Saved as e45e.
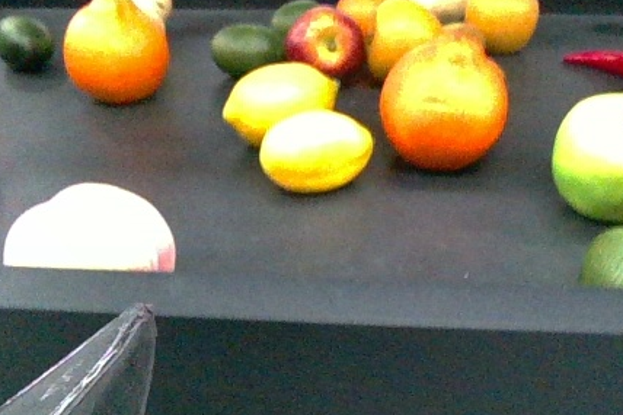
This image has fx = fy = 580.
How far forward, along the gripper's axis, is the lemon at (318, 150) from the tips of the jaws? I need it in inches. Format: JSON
{"result_in": 11.1}

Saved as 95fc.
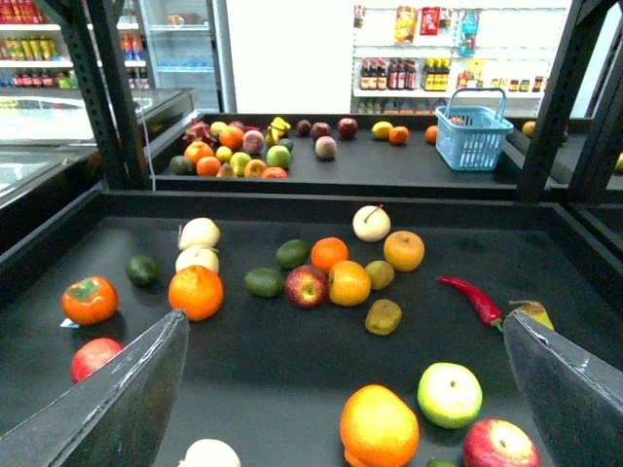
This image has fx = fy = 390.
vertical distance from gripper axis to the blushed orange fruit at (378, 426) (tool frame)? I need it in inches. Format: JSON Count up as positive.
{"up_in": -13.9}

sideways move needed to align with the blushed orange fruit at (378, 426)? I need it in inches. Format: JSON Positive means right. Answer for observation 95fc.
{"right_in": 2.8}

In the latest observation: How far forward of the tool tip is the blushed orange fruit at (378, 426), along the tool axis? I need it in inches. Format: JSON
{"result_in": 8.2}

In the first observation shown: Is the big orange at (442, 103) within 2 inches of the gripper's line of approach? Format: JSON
{"result": false}

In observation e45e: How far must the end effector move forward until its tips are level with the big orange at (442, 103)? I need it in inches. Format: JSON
{"result_in": 11.9}

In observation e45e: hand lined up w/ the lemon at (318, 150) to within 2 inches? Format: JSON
{"result": false}

